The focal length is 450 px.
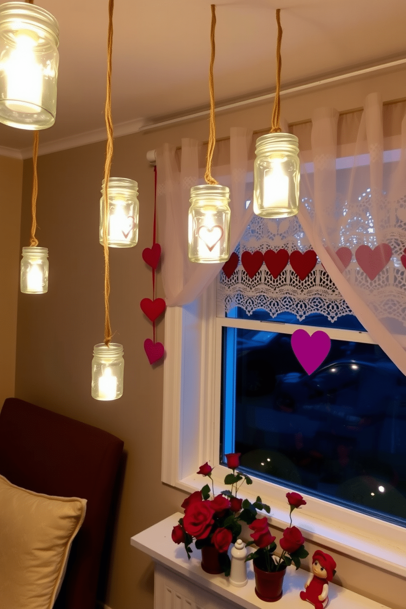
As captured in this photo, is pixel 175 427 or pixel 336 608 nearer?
pixel 336 608

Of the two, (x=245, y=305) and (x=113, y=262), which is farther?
(x=113, y=262)

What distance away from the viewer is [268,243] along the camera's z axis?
1.84 metres

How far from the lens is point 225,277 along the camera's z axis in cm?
205

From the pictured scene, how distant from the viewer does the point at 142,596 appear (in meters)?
2.21

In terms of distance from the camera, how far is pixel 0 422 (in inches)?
105

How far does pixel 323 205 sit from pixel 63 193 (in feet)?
5.50

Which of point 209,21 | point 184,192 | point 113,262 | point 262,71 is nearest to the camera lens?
point 209,21

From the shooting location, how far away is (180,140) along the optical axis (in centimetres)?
206

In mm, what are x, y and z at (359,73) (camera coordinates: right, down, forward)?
(520, -768, 1510)

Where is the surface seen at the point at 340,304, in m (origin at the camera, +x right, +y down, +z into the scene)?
(0.51, 0.00, 1.69)

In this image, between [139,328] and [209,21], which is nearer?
[209,21]

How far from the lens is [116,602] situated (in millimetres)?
2340

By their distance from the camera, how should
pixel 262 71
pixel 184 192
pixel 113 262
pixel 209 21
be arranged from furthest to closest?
pixel 113 262
pixel 184 192
pixel 262 71
pixel 209 21

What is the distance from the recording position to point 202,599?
5.74ft

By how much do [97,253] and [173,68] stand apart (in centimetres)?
111

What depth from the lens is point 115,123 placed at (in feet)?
7.29

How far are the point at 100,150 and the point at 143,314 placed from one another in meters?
0.92

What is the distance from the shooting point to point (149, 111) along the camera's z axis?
206 cm

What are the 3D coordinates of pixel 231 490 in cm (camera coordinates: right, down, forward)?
(12, 77, 189)

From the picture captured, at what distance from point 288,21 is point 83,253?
161 cm

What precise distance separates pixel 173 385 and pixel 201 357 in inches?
7.9

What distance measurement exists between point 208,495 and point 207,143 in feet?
4.74
